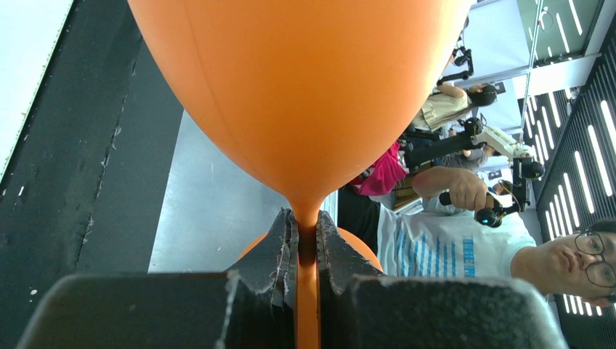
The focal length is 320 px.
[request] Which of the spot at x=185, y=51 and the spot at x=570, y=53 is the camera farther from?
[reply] That would be the spot at x=570, y=53.
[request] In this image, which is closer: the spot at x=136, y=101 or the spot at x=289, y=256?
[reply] The nearer one is the spot at x=289, y=256.
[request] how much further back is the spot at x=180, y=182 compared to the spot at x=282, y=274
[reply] Around 11.2 inches, I think.
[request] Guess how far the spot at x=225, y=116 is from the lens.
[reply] About 3.1 inches from the camera.
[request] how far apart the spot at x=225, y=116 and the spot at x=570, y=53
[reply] It comes to 150.8 inches.
